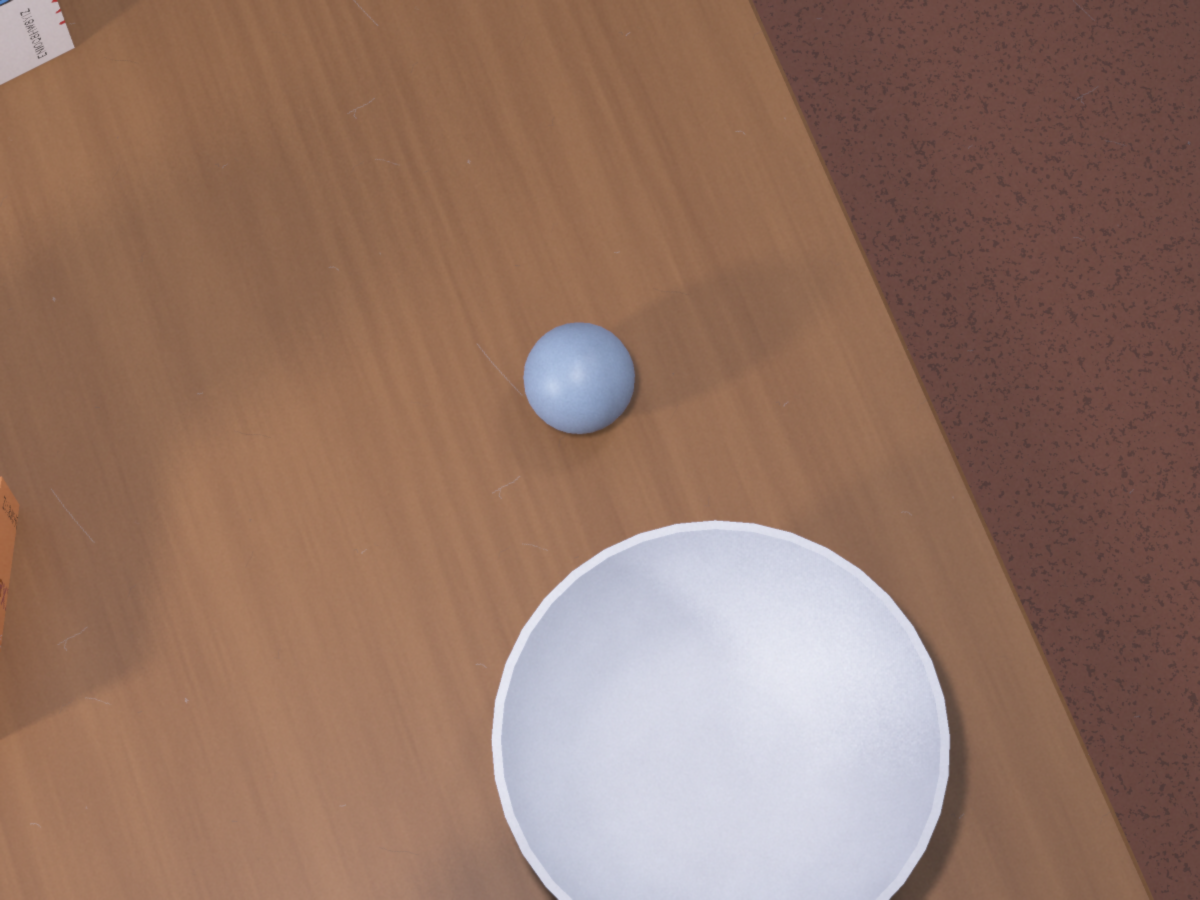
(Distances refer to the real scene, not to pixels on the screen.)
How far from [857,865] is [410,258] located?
0.28 m

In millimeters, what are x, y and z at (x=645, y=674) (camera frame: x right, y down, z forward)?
(16, 79, 909)

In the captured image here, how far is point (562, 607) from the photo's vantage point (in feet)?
2.90

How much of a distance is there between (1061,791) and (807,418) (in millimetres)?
162

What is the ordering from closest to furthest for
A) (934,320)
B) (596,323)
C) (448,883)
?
(448,883) → (596,323) → (934,320)

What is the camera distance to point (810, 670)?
0.91 metres

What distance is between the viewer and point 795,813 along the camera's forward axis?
89.3 centimetres

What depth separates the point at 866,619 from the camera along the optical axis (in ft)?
2.92

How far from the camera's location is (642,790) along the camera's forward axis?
0.90 meters

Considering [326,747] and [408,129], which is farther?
[408,129]

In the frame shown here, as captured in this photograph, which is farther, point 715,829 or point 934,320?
point 934,320

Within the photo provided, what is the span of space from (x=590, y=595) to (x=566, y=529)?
4.8 cm

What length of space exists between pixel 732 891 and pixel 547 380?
0.19 meters

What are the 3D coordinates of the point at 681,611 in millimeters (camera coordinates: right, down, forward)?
(28, 56, 907)

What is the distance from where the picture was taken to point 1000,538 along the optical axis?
182.4cm

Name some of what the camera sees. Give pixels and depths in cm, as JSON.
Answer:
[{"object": "bowl", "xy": [720, 725], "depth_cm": 90.4}]

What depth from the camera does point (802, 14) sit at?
196.4cm

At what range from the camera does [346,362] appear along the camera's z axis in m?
0.95
